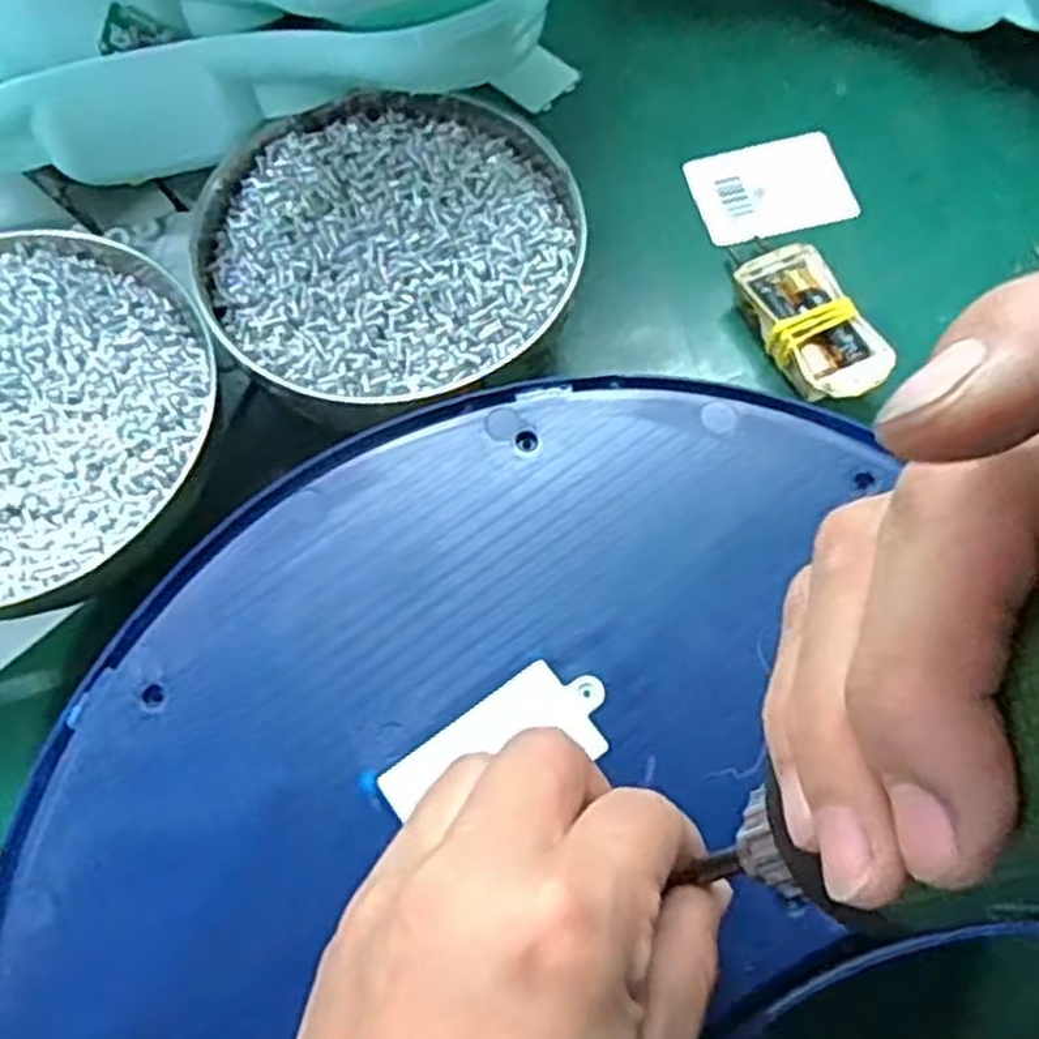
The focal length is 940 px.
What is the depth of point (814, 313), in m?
0.377
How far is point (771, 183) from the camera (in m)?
0.429
